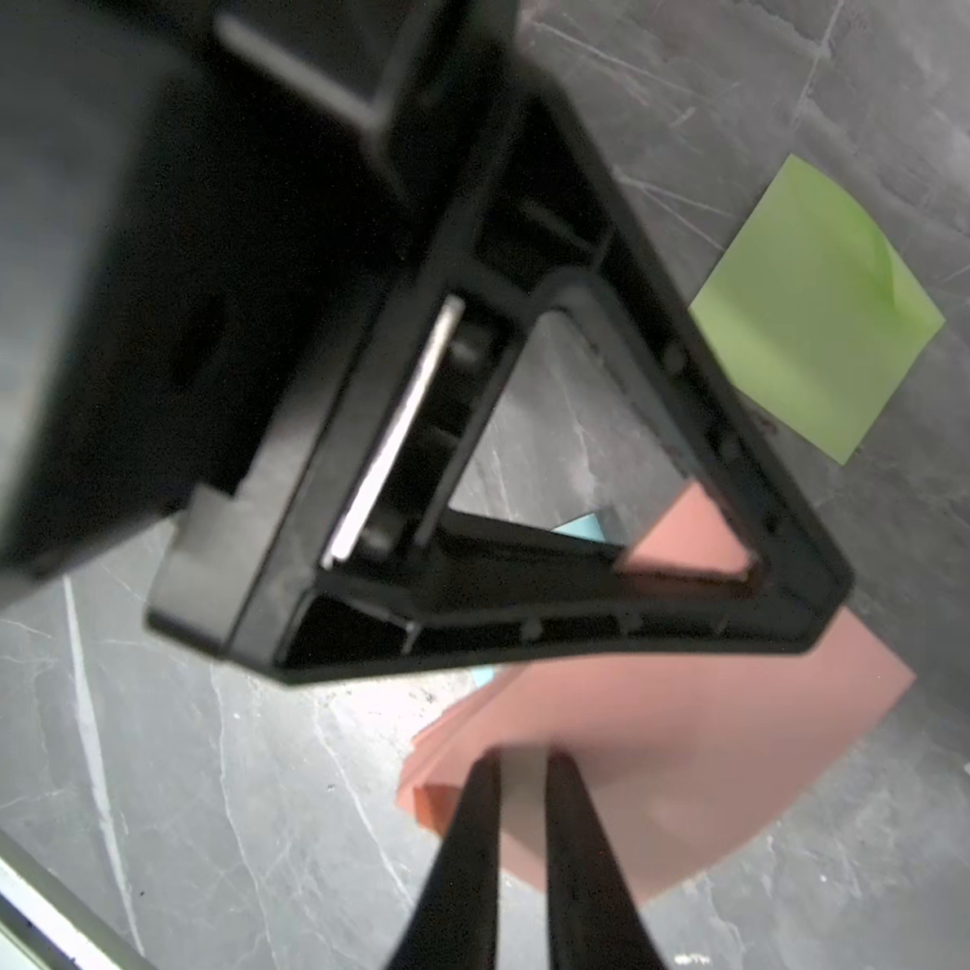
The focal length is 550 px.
The pink page at <697, 739> sits on which side of the fingers, left or right?
Right
Where along the depth axis is the pink page at <697, 739>, counting from the camera? A rough figure will do. Spell it out.
Nine centimetres
